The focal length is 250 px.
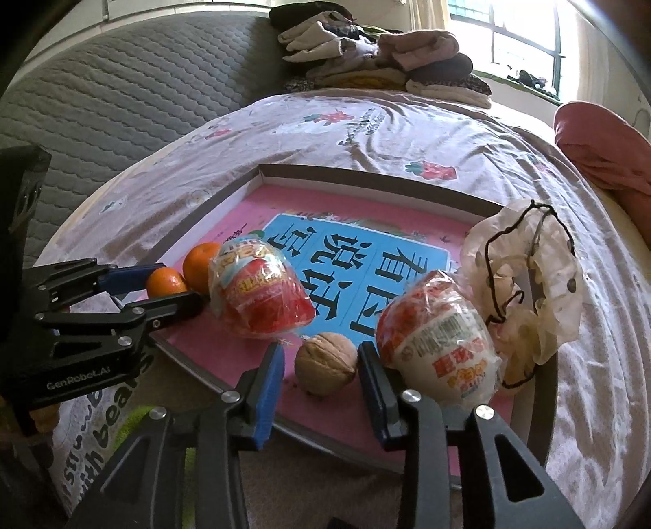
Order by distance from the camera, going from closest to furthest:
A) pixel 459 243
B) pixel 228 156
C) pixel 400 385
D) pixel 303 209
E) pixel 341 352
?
pixel 400 385, pixel 341 352, pixel 459 243, pixel 303 209, pixel 228 156

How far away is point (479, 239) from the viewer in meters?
0.121

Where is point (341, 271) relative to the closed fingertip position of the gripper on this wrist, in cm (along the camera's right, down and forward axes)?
(1.3, -4.6, 5.1)

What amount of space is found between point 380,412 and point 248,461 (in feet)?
0.270

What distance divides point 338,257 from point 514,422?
0.166 metres

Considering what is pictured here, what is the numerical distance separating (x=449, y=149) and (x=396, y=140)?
89 mm

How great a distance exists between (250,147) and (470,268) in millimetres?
400

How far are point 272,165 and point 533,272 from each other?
286mm

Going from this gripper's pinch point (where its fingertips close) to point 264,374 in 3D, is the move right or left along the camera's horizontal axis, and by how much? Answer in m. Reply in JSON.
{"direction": "left", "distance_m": 0.024}

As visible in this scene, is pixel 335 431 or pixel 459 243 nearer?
pixel 335 431

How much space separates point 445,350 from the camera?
0.275 feet

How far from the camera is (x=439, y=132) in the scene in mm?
370

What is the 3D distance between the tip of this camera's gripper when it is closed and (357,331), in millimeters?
28

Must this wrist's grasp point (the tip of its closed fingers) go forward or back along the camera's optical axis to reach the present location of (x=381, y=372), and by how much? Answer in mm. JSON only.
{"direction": "back", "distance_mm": 38}

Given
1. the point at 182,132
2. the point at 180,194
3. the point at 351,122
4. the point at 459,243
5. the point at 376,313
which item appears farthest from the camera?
the point at 182,132

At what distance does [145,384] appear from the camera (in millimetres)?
134

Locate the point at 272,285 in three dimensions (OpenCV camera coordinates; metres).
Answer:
(-0.025, 0.000, 0.124)

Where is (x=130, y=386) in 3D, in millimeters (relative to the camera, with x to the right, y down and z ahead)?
(-142, 75, 132)

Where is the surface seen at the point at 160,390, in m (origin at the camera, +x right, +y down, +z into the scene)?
(-0.109, 0.071, 0.131)

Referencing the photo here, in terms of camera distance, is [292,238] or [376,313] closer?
[376,313]

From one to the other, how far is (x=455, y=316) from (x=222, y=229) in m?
0.223

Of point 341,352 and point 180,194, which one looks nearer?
point 341,352

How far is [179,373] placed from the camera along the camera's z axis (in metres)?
0.140

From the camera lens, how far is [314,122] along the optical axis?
0.436 meters

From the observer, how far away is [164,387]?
13.3 centimetres

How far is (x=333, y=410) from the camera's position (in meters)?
0.118

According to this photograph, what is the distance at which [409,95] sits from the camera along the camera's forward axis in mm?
571
